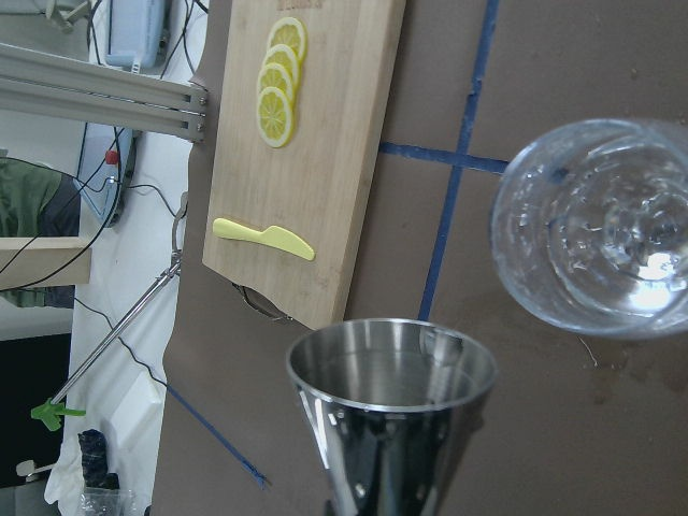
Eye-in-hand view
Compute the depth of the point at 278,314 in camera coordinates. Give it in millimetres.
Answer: Looks like 554 mm.
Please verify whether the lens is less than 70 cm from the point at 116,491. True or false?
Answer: False.
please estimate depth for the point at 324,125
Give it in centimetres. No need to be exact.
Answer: 47 cm, roughly.
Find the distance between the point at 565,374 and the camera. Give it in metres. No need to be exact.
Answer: The camera is 0.34 m from the point at 565,374.
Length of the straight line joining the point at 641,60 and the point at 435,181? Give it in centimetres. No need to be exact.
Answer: roughly 16 cm
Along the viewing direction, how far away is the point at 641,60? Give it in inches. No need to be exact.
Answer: Looks like 12 in.
